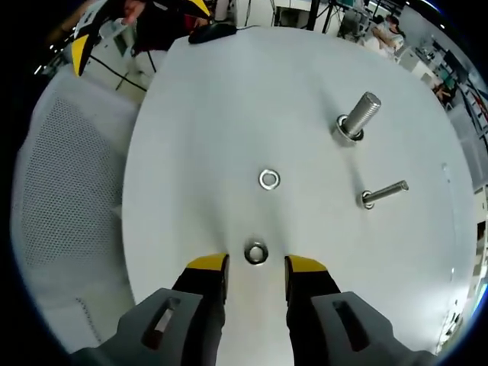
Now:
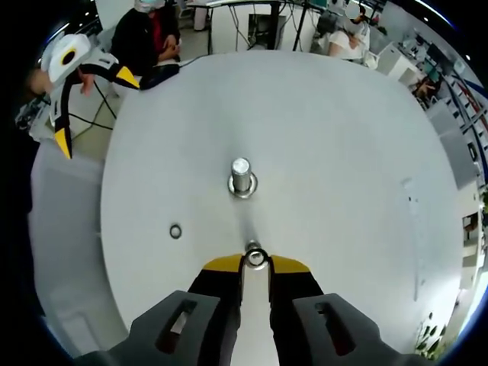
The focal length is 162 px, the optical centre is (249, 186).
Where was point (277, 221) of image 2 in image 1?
[373, 171]
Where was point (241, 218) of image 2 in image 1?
[342, 163]
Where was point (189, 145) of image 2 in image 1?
[266, 86]
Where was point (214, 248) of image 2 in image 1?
[318, 199]
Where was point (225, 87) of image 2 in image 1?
[288, 50]
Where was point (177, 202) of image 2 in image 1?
[261, 140]
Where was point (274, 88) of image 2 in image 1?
[333, 60]
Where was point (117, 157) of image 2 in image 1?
[159, 98]
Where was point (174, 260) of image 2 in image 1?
[257, 220]
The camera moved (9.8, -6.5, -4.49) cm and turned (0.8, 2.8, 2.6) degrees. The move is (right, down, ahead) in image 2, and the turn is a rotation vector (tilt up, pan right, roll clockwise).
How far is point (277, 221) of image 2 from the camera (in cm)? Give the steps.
Match in image 1: (373, 171)
Lens distortion: too large to triangulate
Depth by eye: about 19.6 cm
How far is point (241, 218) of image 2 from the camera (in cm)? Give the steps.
Match in image 1: (342, 163)
Lens distortion: too large to triangulate
Depth by eye: about 19.7 cm
